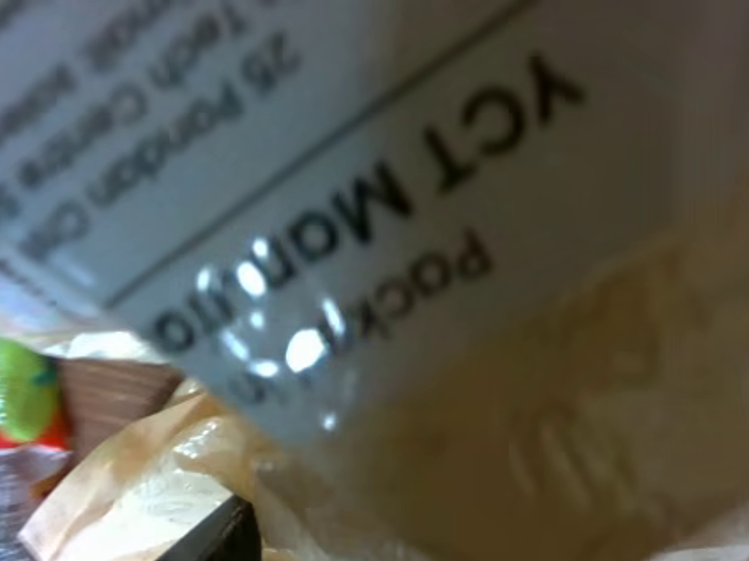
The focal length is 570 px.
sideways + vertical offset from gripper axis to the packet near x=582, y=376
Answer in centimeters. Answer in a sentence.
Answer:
To line the gripper up with the packet near x=582, y=376 in its own frame, it should move 3.0 centimeters right and 2.5 centimeters up.
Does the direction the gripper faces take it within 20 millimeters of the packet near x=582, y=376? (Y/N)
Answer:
N.
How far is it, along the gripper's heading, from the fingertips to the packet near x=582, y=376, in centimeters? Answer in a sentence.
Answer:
Ignoring sideways offset, the packet near x=582, y=376 is ahead of the fingertips along the gripper's pointing direction by 0.6 centimeters.
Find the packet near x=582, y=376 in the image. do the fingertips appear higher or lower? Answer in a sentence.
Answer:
The fingertips are lower in the image.
